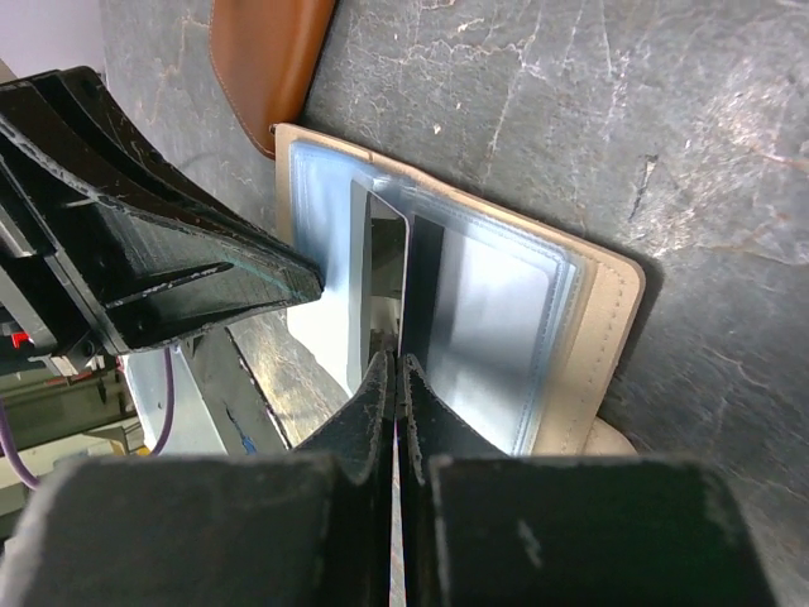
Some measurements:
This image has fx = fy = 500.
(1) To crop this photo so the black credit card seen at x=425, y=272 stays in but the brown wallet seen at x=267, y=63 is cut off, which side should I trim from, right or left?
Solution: Left
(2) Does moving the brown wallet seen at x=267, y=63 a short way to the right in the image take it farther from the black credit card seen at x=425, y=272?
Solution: No
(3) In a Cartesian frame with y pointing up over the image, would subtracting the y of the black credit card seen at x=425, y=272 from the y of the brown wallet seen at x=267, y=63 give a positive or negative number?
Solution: Positive
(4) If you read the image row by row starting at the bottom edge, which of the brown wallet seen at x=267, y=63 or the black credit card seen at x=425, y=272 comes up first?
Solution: The black credit card
